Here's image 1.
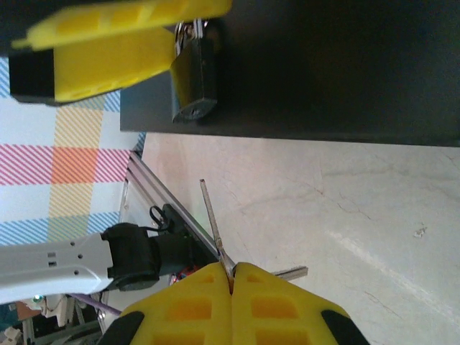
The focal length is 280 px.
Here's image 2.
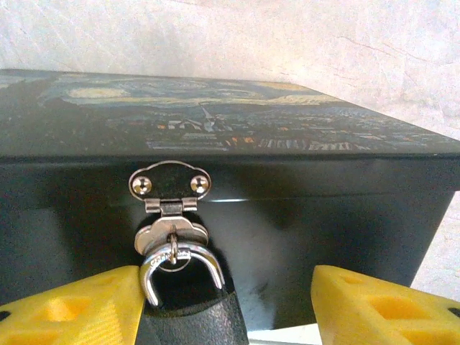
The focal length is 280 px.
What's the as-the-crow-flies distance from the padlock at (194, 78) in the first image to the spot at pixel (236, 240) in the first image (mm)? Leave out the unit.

297

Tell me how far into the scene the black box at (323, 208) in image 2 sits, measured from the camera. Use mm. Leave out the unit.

100

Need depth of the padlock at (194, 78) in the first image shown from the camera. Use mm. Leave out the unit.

118

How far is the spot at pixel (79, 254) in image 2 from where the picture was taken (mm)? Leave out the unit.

88

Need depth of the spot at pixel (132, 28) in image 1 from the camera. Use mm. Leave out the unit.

74

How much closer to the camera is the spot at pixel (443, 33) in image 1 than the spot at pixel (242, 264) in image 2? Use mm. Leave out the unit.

41

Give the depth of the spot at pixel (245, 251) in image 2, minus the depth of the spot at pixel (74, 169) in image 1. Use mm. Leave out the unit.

-516

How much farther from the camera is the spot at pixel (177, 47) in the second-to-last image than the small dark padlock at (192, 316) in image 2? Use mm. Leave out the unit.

49

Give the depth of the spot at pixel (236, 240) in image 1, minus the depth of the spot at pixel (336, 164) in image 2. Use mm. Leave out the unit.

290

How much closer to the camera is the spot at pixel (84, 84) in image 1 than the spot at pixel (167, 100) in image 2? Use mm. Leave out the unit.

24

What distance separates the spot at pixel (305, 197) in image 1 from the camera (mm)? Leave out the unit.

298

